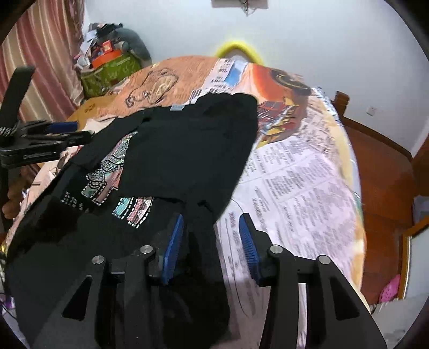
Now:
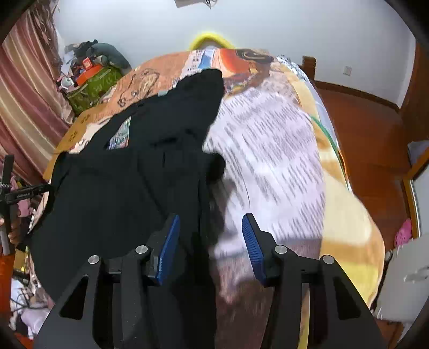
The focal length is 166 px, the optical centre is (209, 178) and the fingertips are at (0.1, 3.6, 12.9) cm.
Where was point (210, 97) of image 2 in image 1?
[240, 138]
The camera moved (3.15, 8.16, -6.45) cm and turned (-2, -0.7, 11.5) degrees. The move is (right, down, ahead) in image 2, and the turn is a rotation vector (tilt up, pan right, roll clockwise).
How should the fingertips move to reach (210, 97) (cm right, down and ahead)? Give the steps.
Same point in image 1: (240, 138)
Lens distortion: too large to triangulate
Depth ≈ 28.9 cm
Right of the camera ≈ 0.2 cm
Down from the camera ≈ -15.4 cm
From the fingertips = (right, down, depth) - fingertips = (0.2, -15.4, 28.9) - (0.1, 3.6, 12.9) = (0.1, -19.0, 16.0) cm
Between the fingers? no
